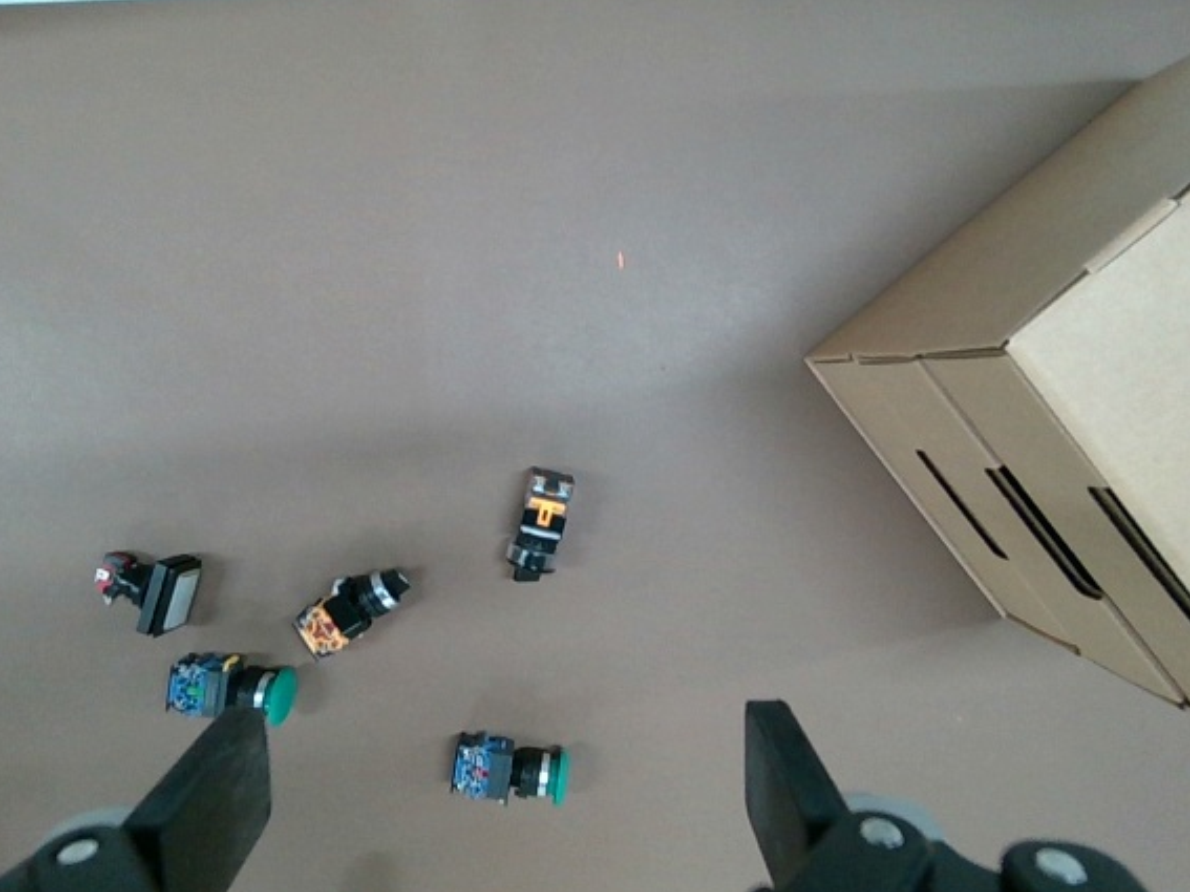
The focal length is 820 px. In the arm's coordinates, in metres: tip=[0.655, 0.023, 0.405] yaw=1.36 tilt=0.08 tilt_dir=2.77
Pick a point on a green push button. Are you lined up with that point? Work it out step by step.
Green push button: pixel (511, 767)
Going straight down, the gripper lands at: (532, 490)
Gap right in the image ~ -0.017 m
Gap up in the image ~ -0.191 m
Image right, in the arm's axes = (cos(yaw), sin(yaw)) = (cos(1.36), sin(1.36)) = (0.209, 0.978)
Image up, in the arm's axes = (-sin(yaw), cos(yaw)) = (-0.978, 0.209)
Move = gap right * image right + gap up * image up = -0.017 * (0.209, 0.978) + (-0.191) * (-0.978, 0.209) = (0.183, -0.057) m
Goal = tip + move = (0.655, 0.023) + (0.183, -0.057) = (0.838, -0.034) m
Distance to move = sqrt(0.183**2 + (-0.057)**2) = 0.192 m
Lined up (within 0.02 m)? 0.192 >= 0.02, so no
